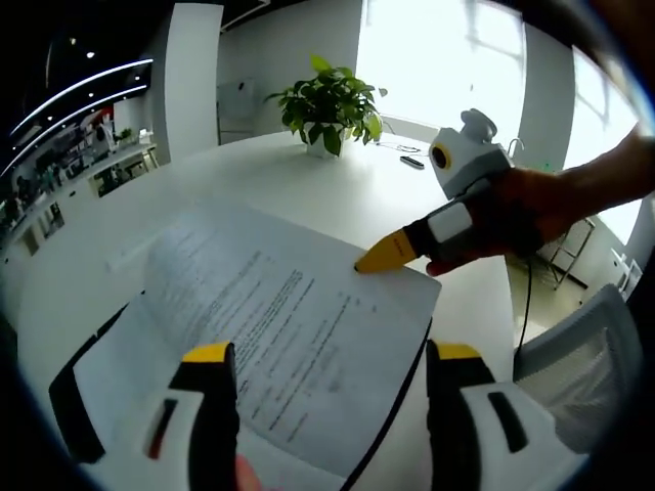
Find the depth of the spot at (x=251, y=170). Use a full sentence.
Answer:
The spot at (x=251, y=170) appears at a camera distance of 58.1 cm.
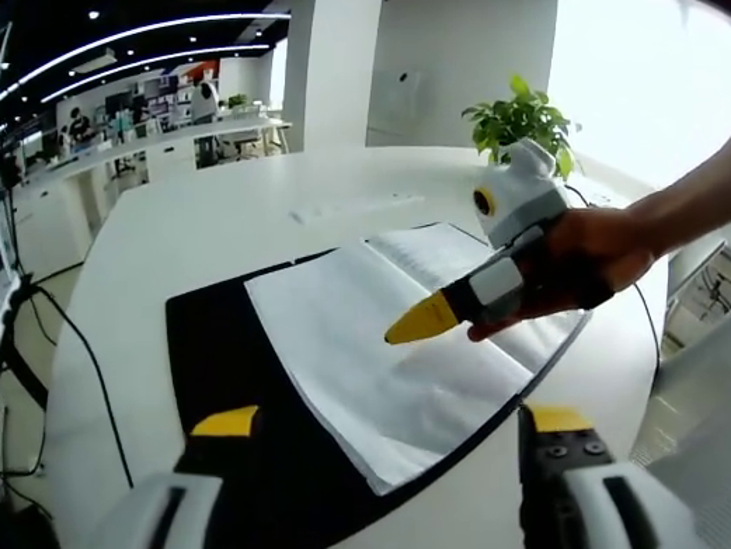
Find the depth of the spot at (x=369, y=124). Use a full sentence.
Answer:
The spot at (x=369, y=124) appears at a camera distance of 353.6 cm.
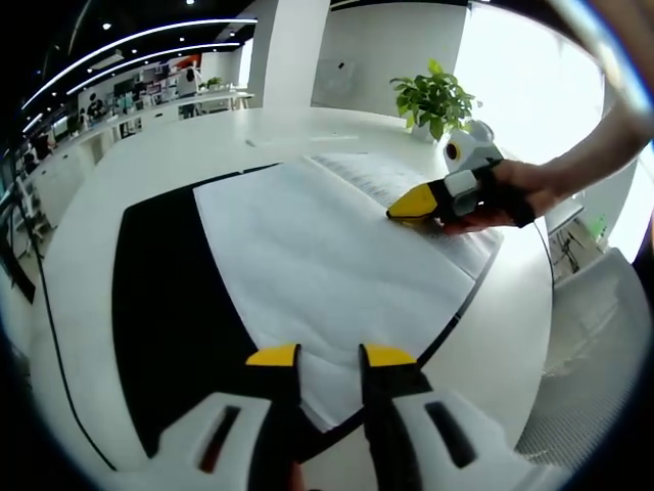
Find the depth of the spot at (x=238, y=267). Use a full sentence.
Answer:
The spot at (x=238, y=267) appears at a camera distance of 16.2 cm.
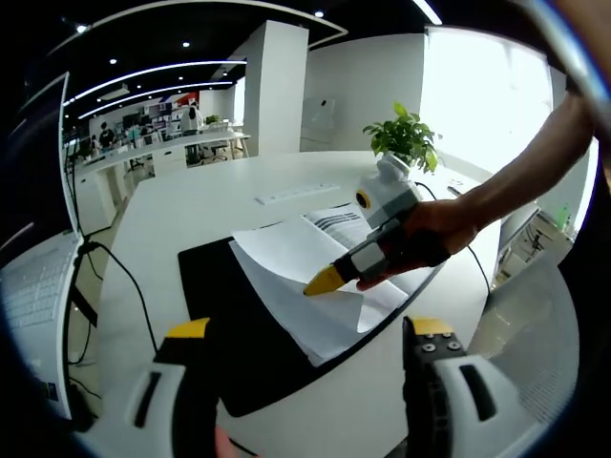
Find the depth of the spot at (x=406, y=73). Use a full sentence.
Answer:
The spot at (x=406, y=73) appears at a camera distance of 187.9 cm.
